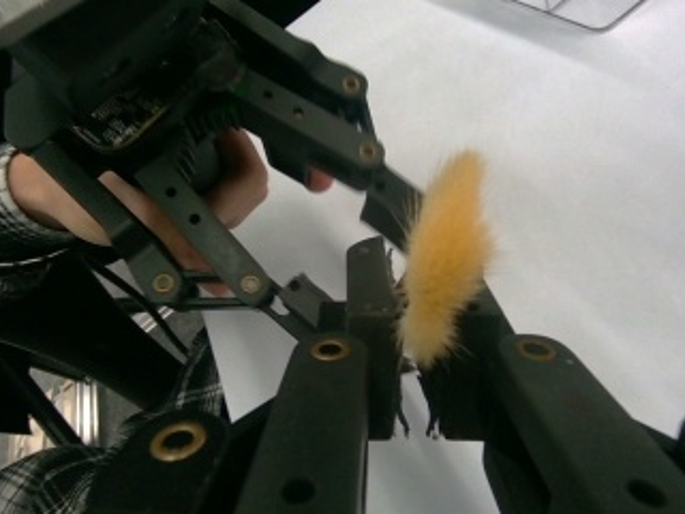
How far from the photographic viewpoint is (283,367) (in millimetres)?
254

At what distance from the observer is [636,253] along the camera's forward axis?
0.625ft

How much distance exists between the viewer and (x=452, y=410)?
0.268ft

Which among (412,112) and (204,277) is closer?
(204,277)

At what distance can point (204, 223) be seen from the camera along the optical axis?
13.0 cm

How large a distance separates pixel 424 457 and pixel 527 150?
0.534 feet

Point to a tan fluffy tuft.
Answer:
[448, 258]

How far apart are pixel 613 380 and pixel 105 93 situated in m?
0.19

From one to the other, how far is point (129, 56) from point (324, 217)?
187 millimetres

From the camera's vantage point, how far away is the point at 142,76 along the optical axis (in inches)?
5.16

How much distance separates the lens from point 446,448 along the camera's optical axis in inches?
7.46

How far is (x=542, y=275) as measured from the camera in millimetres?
206

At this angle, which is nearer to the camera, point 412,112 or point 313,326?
point 313,326

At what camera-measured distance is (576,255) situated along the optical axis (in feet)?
0.67

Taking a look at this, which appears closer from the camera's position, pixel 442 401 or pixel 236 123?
pixel 442 401

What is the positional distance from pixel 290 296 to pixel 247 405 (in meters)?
0.14

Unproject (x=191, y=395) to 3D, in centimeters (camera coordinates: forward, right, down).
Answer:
(33.6, -10.8, 9.9)

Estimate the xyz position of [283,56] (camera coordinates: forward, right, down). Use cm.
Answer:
(15.2, -1.9, -6.5)
